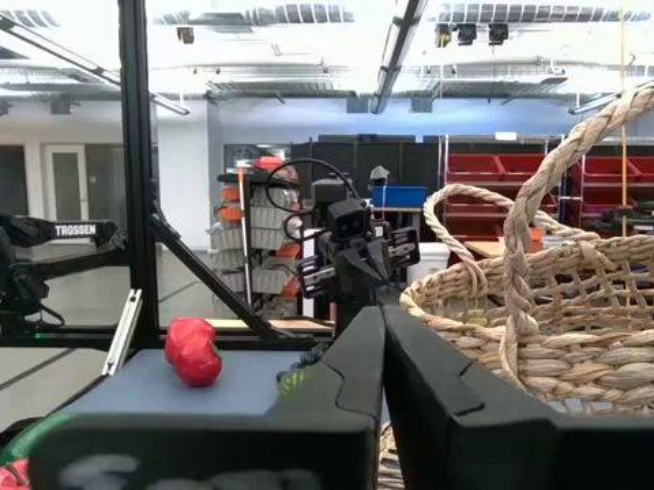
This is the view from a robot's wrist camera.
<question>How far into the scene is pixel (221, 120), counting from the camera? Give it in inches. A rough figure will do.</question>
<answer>182 inches</answer>
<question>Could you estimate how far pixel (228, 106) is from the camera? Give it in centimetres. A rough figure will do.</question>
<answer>463 centimetres</answer>
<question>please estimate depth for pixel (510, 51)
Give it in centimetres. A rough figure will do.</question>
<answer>376 centimetres</answer>
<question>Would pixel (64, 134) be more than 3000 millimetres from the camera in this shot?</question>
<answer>yep</answer>
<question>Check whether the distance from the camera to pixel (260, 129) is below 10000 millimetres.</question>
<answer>yep</answer>
